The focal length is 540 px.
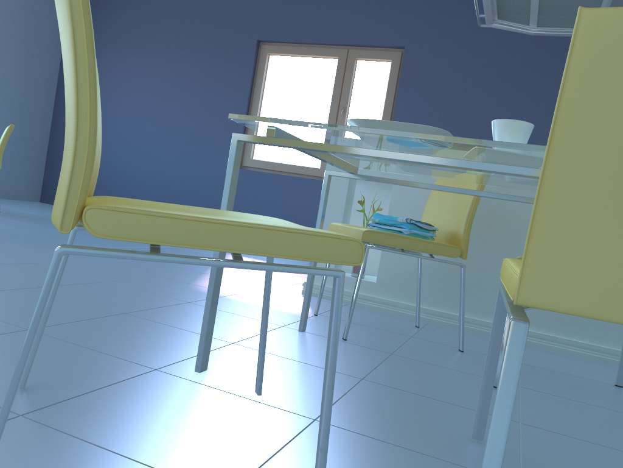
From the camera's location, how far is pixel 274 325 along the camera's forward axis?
1867 mm

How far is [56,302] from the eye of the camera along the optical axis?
1.67m

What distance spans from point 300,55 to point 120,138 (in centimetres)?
218

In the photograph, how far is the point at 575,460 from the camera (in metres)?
1.09

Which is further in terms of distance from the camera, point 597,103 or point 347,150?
point 347,150

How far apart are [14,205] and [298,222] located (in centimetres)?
276

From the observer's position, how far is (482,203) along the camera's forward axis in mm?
2386

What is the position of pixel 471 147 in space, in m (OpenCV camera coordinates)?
(0.31, -0.17, 1.04)

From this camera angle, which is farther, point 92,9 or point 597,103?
point 92,9

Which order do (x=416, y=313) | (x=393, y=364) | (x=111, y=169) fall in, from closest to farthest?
1. (x=393, y=364)
2. (x=416, y=313)
3. (x=111, y=169)

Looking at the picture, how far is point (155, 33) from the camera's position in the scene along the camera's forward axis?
18.7 ft

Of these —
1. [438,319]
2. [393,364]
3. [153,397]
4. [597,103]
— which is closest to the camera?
[597,103]

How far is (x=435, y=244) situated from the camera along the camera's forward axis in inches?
73.8

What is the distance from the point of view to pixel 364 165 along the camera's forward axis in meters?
1.70

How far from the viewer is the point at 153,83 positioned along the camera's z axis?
5.70 m

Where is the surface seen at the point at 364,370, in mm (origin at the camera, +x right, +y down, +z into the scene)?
(147, 376, 1487)

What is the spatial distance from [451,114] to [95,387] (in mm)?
4110

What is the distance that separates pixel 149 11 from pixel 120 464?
582 centimetres

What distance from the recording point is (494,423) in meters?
0.69

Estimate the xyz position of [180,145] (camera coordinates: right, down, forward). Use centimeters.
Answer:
(-135, -91, 556)

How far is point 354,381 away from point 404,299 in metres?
1.17

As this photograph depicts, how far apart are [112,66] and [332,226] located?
475 centimetres

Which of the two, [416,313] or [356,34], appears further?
[356,34]
